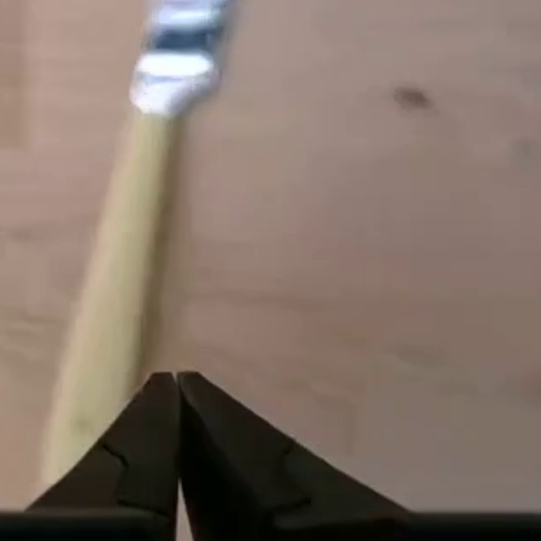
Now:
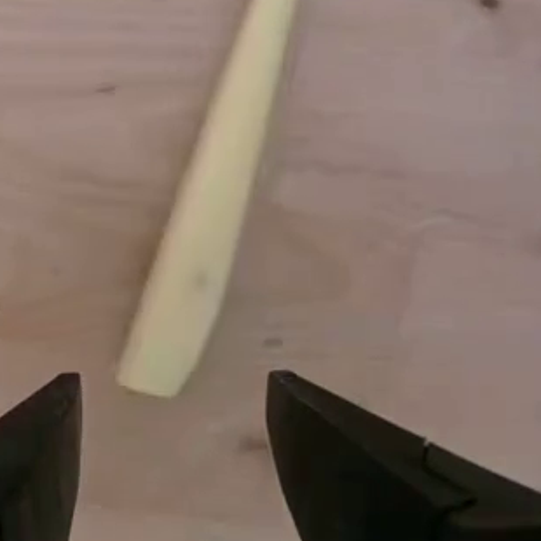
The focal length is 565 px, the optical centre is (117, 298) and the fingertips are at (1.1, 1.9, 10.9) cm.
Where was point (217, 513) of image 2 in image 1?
out of view
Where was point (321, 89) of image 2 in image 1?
[221, 216]
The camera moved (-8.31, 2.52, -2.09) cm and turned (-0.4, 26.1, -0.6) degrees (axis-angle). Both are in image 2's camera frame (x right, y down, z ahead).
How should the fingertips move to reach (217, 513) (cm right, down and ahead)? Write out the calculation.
Match in image 1: out of view, so can't triangulate
Estimated depth ≈ 17.7 cm
Right of the camera = (x - centre x) · depth / focal length = (217 - 117) · 17.7 / 565 = 3.1 cm
Down from the camera = (y - centre y) · depth / focal length = (513 - 298) · 17.7 / 565 = 6.7 cm
From the fingertips = (right, down, depth) - fingertips = (3.1, 6.7, 17.7) - (1.1, 1.9, 10.9) = (2.0, 4.8, 6.8) cm
Would the fingertips close on that exact spot? no
